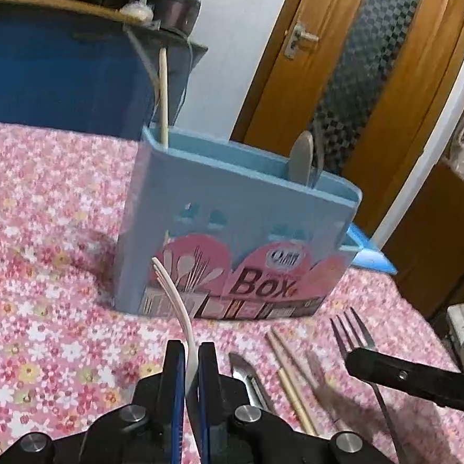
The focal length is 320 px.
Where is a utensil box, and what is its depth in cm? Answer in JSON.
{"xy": [247, 242], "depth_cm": 19.6}
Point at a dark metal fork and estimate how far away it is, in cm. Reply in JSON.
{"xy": [352, 339], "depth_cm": 26.5}
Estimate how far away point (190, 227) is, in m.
0.184
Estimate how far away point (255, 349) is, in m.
0.221
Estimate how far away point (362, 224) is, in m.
1.468
